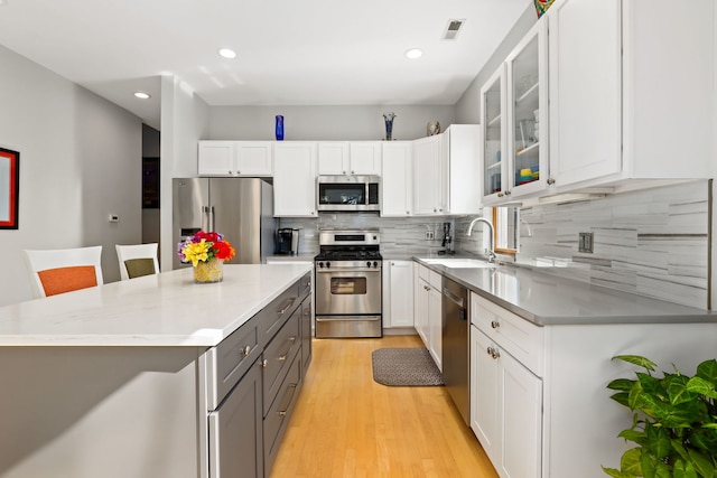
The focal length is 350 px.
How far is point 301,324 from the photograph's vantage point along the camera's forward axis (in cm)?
240

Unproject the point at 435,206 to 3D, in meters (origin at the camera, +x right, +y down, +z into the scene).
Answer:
(0.84, -0.35, 3.78)

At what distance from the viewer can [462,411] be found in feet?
6.66

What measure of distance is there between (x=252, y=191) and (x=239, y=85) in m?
1.26

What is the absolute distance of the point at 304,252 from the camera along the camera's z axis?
4434 mm

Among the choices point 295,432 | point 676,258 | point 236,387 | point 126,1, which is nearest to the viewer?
point 236,387

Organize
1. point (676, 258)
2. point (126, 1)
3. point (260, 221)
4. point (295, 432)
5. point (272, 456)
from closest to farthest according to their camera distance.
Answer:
point (676, 258) < point (272, 456) < point (295, 432) < point (126, 1) < point (260, 221)

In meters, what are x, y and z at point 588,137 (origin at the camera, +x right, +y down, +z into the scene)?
(0.89, -0.39, 1.34)

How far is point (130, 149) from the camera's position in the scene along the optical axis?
15.7 feet

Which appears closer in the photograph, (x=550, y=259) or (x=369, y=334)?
(x=550, y=259)

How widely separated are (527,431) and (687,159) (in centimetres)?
109

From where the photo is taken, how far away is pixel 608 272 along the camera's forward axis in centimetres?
172

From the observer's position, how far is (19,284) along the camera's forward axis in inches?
126

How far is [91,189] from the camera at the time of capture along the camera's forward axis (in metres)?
4.04

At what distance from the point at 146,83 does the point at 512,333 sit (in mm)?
4319

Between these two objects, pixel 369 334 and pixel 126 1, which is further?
pixel 369 334

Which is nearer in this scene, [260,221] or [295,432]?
[295,432]

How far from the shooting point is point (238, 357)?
1128 millimetres

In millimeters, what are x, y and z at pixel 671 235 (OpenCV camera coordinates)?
(1219, -13, 1351)

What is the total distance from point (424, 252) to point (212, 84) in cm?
315

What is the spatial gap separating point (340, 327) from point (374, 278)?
664mm

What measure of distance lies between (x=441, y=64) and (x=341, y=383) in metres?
3.03

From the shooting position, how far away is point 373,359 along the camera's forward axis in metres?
3.17
